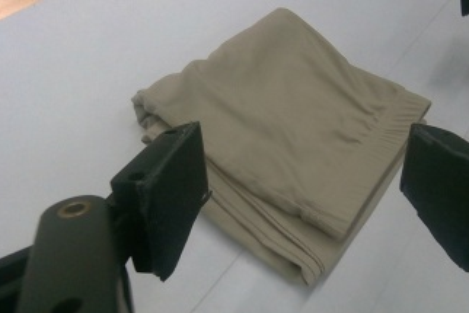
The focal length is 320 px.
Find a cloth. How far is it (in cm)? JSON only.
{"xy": [280, 139], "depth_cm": 23.7}
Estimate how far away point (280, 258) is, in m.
0.206
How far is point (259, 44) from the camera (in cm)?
26.9
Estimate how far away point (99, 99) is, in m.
0.256
